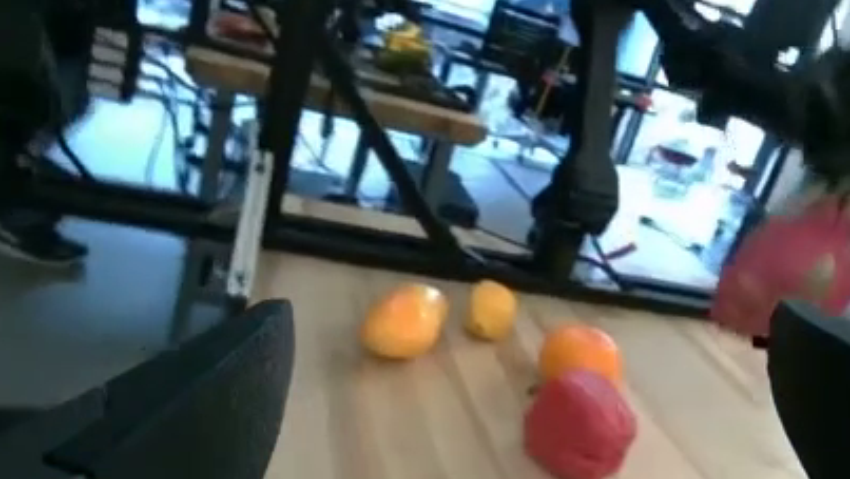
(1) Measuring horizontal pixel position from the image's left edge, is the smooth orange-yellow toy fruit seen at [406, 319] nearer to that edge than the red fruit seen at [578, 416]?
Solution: yes
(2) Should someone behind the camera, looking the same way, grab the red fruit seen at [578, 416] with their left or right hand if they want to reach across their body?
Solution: left
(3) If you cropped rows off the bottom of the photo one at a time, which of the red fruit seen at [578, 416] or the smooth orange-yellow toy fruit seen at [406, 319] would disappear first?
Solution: the red fruit
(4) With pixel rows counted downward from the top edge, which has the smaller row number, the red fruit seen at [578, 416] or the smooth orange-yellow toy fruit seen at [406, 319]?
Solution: the smooth orange-yellow toy fruit
